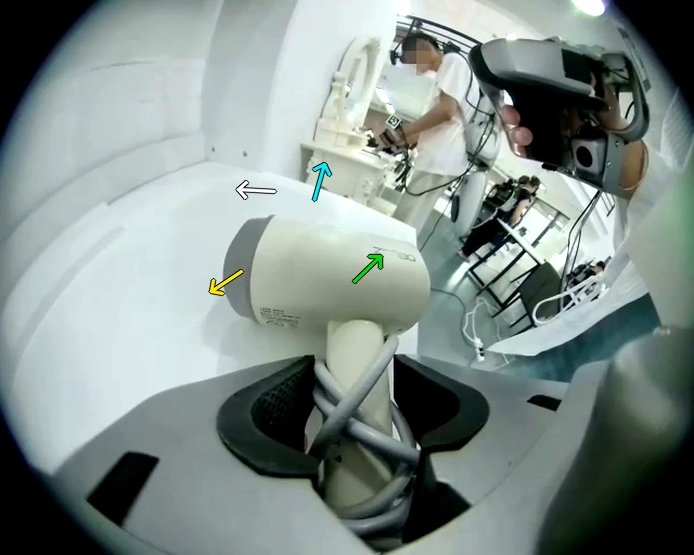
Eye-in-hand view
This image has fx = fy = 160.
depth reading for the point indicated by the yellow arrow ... 13 centimetres
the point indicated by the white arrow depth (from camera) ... 25 centimetres
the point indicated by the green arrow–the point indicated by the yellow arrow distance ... 15 centimetres
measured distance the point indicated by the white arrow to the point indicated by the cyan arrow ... 72 centimetres
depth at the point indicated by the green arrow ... 7 centimetres
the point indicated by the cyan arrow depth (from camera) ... 79 centimetres
